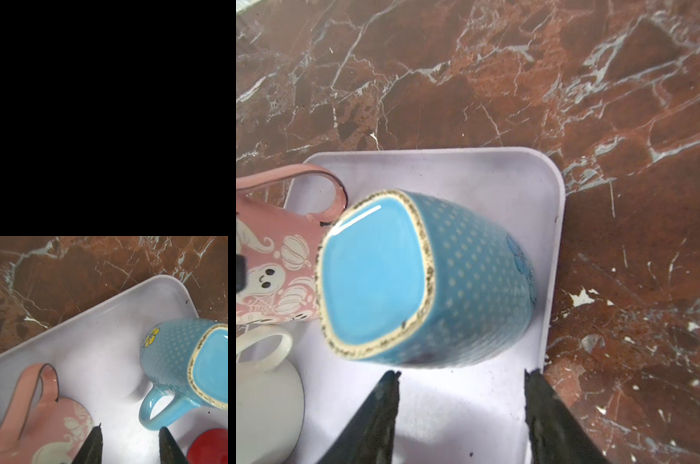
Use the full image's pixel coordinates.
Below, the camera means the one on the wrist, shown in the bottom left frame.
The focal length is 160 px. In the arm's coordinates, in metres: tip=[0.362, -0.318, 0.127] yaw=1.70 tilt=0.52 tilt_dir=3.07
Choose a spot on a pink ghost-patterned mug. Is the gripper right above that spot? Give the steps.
Pink ghost-patterned mug: pixel (30, 438)
Going straight down, the gripper lands at: (121, 393)
Gap right in the picture ≈ -0.065 m
Gap up in the picture ≈ -0.007 m
Picture right, in the arm's axes = (cos(yaw), sin(yaw)) = (cos(1.70), sin(1.70)) = (-0.129, 0.992)
Picture up, in the arm's axes = (-sin(yaw), cos(yaw)) = (-0.992, -0.129)
Move = gap right × picture right + gap up × picture up = -0.065 × (-0.129, 0.992) + (-0.007) × (-0.992, -0.129) = (0.015, -0.064) m
New position = tip + move = (0.362, -0.318) + (0.015, -0.064) = (0.377, -0.382) m
Length of the move = √(0.015² + (-0.064)²) = 0.066 m
Lined up (within 0.02 m)? 0.066 ≥ 0.02, so no
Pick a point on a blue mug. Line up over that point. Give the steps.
Blue mug: pixel (177, 352)
Going straight down, the gripper lands at: (121, 393)
Gap right in the picture ≈ 0.035 m
Gap up in the picture ≈ 0.048 m
Picture right, in the arm's axes = (cos(yaw), sin(yaw)) = (cos(1.70), sin(1.70)) = (-0.129, 0.992)
Picture up, in the arm's axes = (-sin(yaw), cos(yaw)) = (-0.992, -0.129)
Move = gap right × picture right + gap up × picture up = 0.035 × (-0.129, 0.992) + 0.048 × (-0.992, -0.129) = (-0.052, 0.029) m
New position = tip + move = (0.362, -0.318) + (-0.052, 0.029) = (0.310, -0.289) m
Length of the move = √((-0.052)² + 0.029²) = 0.060 m
Lined up already (within 0.02 m)? 0.060 ≥ 0.02, so no
